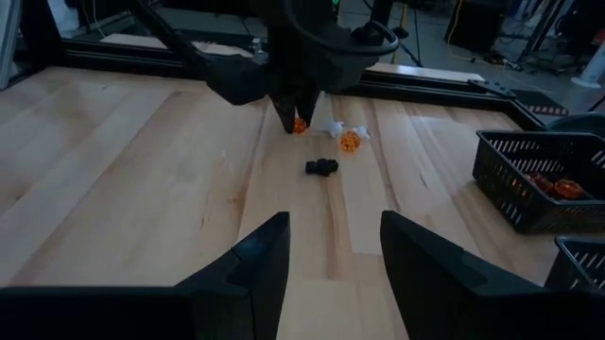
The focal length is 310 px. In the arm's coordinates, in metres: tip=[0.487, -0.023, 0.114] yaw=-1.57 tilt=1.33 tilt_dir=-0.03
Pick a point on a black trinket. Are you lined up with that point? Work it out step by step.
Black trinket: at (321, 167)
Going straight down, the gripper lands: below the picture
Error right in the picture ≈ 0.017 m
Error up in the picture ≈ 0.185 m
Picture right, in the arm's axes = (cos(yaw), sin(yaw)) = (cos(-1.57), sin(-1.57)) = (0.001, -1.000)
Picture up, in the arm's axes = (-sin(yaw), cos(yaw)) = (1.000, 0.001)
Move = error right × picture right + error up × picture up = 0.017 × (0.001, -1.000) + 0.185 × (1.000, 0.001) = (0.185, -0.017) m
New position = tip + move = (0.487, -0.023) + (0.185, -0.017) = (0.672, -0.040) m
Distance to move = √(0.185² + (-0.017)²) = 0.186 m
Lined up (within 0.02 m)? 0.186 ≥ 0.02, so no
